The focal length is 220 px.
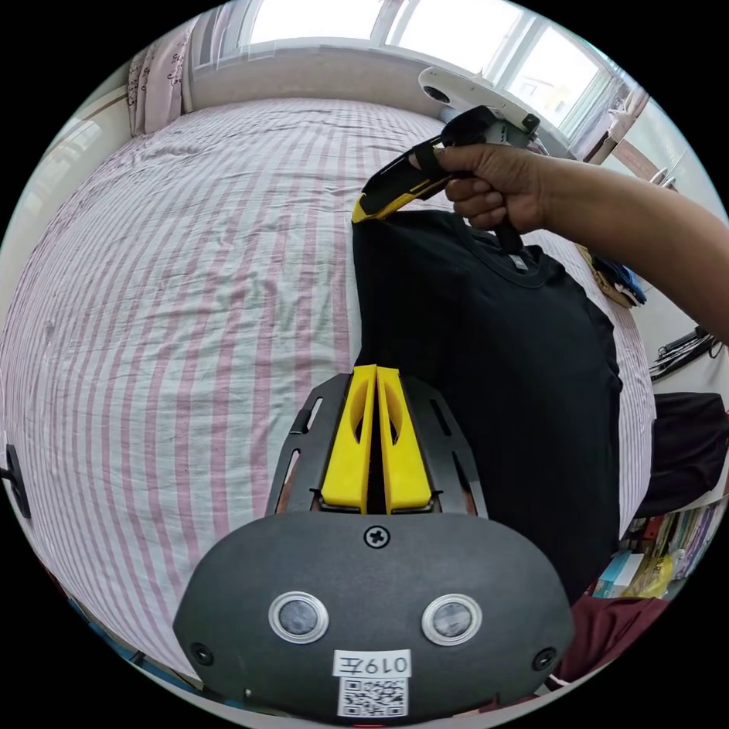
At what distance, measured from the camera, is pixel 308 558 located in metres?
0.040

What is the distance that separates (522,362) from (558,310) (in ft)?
0.599

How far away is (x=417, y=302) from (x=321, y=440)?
18.1cm

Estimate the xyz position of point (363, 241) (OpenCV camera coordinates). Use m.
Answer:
(-0.001, -0.144, 0.235)

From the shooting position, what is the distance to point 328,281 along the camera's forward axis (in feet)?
0.717

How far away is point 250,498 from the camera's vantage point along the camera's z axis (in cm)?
14.0

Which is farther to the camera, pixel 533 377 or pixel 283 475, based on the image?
pixel 533 377

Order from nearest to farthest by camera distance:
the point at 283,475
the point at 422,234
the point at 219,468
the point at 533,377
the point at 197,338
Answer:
the point at 283,475, the point at 219,468, the point at 197,338, the point at 533,377, the point at 422,234

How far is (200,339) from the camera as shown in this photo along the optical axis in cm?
17.3

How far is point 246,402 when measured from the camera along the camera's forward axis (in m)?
0.166

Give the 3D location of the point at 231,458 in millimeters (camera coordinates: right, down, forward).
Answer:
(-107, 75, 147)

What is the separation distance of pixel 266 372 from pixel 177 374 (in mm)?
89

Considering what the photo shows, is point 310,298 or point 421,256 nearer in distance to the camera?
point 310,298

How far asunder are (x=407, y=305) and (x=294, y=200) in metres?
0.231

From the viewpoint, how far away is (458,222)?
0.270 metres

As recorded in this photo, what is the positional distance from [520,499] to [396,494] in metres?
0.209

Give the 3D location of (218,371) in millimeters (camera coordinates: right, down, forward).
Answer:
(-129, 5, 168)

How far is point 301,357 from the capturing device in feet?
0.617

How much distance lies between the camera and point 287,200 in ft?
0.829

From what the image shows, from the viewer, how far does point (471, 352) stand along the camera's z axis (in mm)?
209

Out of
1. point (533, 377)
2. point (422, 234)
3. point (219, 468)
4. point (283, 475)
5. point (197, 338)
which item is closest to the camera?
point (283, 475)

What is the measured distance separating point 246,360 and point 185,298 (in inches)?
4.40

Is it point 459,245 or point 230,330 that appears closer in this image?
point 230,330
